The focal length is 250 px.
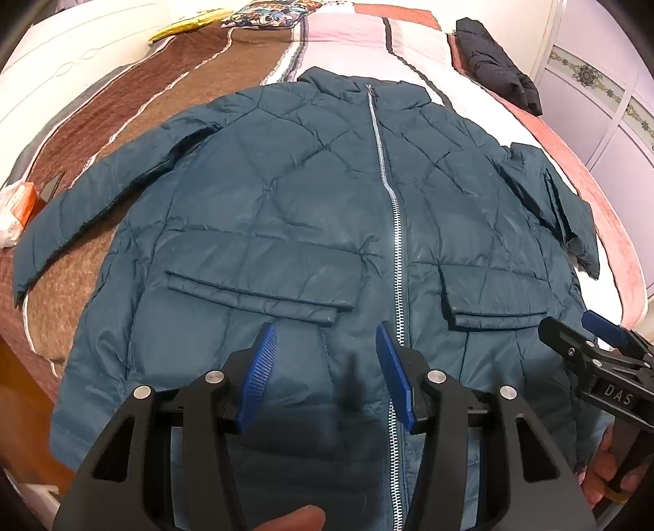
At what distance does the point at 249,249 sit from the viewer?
180mm

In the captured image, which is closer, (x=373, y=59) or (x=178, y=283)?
(x=178, y=283)

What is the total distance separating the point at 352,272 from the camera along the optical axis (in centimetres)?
18.0

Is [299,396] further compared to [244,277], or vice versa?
[244,277]

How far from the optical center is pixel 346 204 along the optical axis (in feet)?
0.680

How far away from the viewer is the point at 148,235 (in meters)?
0.181

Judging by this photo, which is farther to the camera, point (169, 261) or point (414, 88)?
point (414, 88)

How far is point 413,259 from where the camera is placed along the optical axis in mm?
196

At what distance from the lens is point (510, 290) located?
191 millimetres

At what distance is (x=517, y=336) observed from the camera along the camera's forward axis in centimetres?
18.0

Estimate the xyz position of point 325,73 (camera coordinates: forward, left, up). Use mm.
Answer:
(362, -2, 353)

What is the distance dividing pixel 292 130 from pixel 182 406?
0.979 feet

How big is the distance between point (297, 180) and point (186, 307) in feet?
0.466

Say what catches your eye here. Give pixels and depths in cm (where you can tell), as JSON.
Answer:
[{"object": "teal quilted jacket", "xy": [285, 204], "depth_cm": 20.3}, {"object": "orange-and-white packet", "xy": [20, 204]}, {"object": "black garment", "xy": [498, 69]}]

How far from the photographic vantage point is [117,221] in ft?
0.720

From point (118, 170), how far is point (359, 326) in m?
0.327

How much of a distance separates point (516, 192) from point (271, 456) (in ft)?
1.322

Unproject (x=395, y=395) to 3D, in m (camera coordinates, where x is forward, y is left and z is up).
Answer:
(0.079, -0.025, -0.045)
